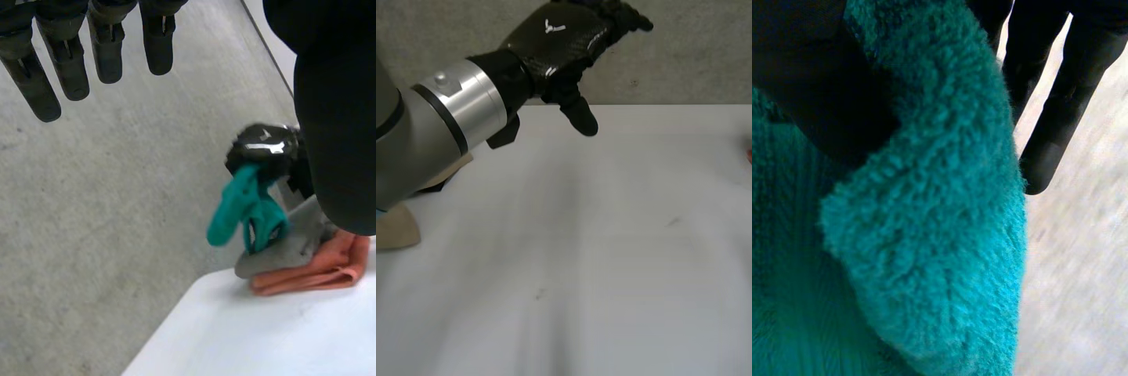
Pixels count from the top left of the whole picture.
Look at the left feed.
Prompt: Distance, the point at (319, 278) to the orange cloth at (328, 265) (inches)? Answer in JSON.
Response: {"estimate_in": 1.2}

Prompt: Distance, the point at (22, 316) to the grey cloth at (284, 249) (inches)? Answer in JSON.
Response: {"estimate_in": 20.6}

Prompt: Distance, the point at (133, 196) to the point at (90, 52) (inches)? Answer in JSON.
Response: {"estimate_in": 19.5}

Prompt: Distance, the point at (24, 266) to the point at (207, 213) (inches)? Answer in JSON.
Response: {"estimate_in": 26.4}

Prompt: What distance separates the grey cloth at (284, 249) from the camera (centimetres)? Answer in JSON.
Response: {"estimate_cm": 61.6}

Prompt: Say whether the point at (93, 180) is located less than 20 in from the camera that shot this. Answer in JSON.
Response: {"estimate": false}

